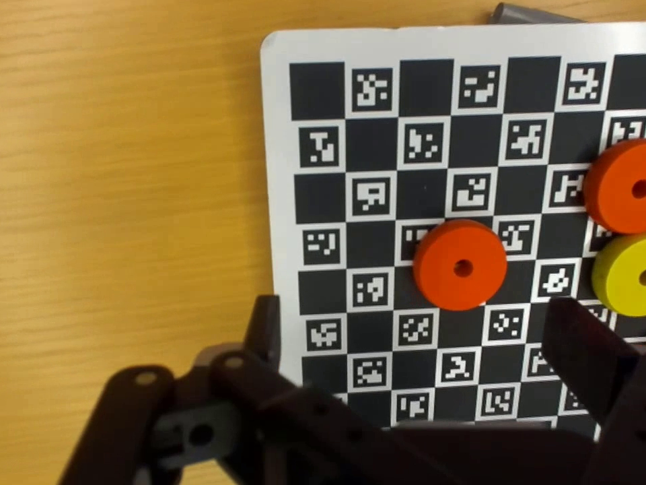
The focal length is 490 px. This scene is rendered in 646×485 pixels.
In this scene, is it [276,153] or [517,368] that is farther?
[517,368]

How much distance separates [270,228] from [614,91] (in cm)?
14.4

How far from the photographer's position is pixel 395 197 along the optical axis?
195 mm

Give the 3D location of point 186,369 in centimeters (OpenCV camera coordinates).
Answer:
(-6.3, 5.8, 22.5)

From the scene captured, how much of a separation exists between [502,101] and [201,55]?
0.383ft

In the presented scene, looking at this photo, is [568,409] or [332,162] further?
[568,409]

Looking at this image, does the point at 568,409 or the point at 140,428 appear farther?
the point at 568,409

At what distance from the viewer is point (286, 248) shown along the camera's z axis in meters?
0.199

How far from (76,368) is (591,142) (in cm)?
23.7

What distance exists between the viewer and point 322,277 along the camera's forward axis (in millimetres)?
204

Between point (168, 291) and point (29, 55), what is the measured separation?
10.6cm

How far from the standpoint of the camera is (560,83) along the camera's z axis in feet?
0.609

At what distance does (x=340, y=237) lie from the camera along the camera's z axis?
199 millimetres

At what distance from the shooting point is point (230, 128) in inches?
7.89

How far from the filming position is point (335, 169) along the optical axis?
0.190 m

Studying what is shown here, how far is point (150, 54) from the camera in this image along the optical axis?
0.629 ft

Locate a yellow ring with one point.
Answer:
(641, 273)

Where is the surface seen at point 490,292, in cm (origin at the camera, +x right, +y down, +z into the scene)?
(6.8, 2.0, 20.0)
